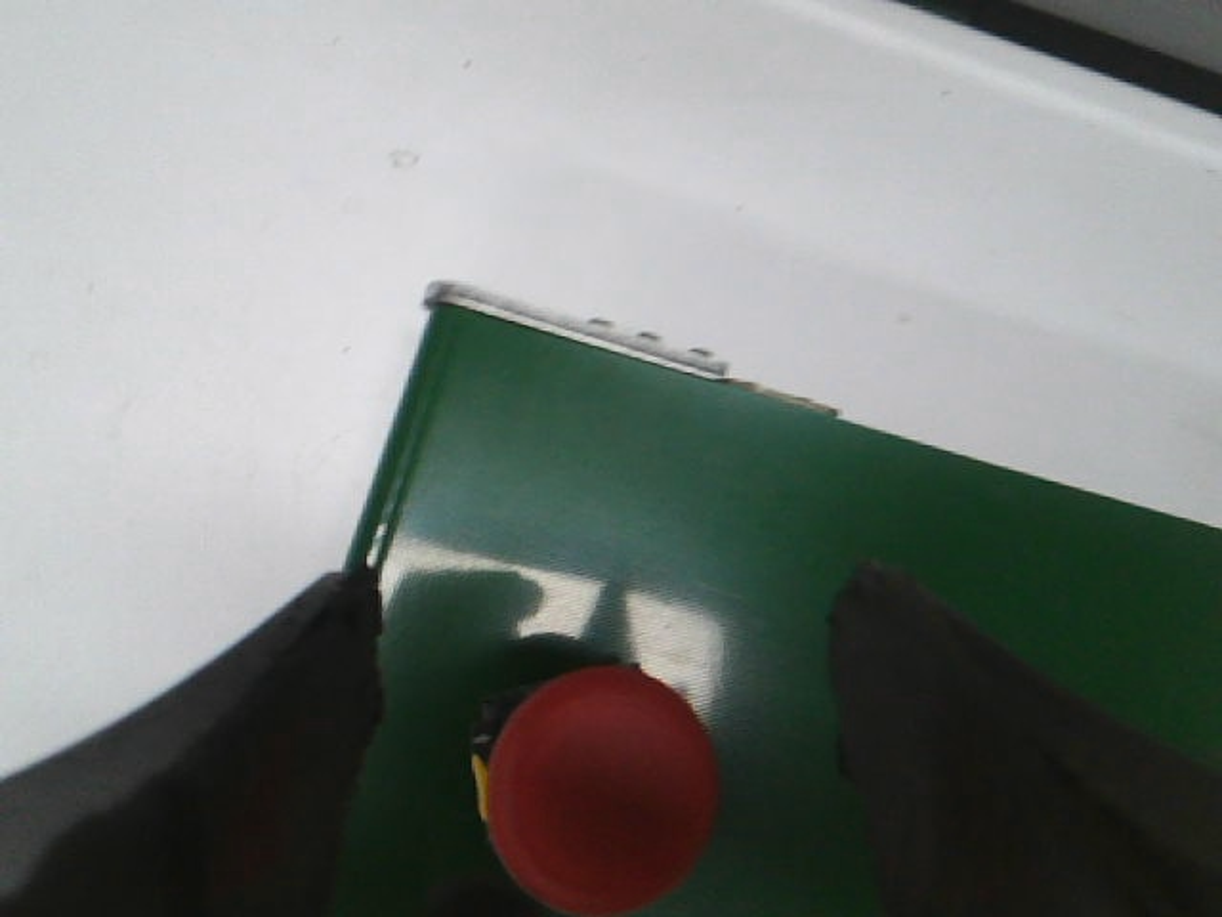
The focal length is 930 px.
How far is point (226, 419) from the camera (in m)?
0.286
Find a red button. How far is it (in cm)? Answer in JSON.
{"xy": [604, 765], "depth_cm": 14.7}
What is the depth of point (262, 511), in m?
0.283
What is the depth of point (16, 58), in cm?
29.3
